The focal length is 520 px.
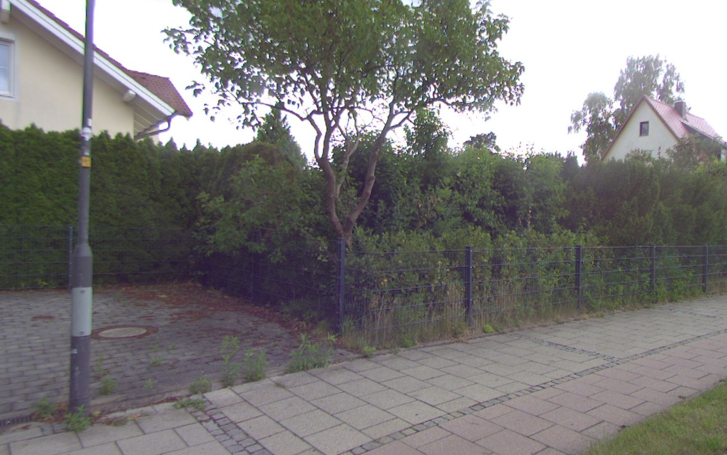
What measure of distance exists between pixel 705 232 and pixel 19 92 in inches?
660

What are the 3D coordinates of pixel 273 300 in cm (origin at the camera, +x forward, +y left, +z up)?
(847, 143, -113)

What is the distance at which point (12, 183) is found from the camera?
9.28 meters

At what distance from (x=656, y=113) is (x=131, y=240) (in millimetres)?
30310

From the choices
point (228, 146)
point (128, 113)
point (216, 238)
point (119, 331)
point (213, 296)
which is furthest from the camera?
point (128, 113)

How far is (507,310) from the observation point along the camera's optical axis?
6889 millimetres

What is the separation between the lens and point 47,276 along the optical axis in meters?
9.39

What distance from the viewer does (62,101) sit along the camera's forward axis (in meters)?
14.1

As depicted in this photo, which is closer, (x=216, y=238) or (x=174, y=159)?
(x=216, y=238)

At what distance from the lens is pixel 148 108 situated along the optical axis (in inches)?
598

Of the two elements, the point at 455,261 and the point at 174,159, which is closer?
the point at 455,261

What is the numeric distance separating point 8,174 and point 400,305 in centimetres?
726

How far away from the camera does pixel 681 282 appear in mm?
9825

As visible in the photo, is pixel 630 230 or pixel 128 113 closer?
pixel 630 230

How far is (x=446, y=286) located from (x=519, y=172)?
368 centimetres

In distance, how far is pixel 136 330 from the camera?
21.1 ft

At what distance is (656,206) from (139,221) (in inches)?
409

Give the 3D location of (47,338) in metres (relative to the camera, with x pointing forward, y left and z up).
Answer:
(5.99, 3.42, -1.17)

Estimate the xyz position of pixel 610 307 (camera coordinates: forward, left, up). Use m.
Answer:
(8.29, -4.14, -1.29)

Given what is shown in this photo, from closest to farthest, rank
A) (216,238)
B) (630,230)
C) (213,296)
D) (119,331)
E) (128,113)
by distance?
(119,331), (216,238), (213,296), (630,230), (128,113)

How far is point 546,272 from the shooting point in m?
8.02

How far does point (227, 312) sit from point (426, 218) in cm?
336

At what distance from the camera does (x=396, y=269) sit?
21.9ft
